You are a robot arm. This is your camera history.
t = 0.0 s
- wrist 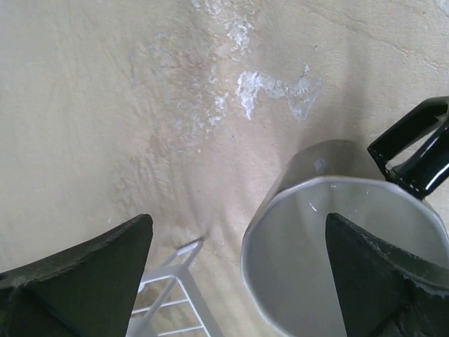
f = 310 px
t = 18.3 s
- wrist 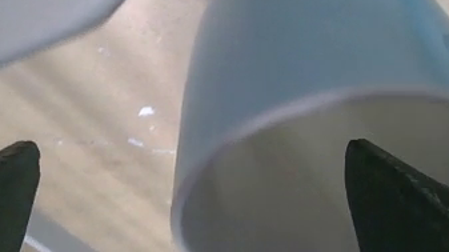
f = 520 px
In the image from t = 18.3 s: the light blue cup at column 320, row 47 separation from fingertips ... 58 millimetres.
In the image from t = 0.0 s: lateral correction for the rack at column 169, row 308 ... 77 millimetres to the left.
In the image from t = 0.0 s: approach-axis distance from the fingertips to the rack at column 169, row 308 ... 20 millimetres.
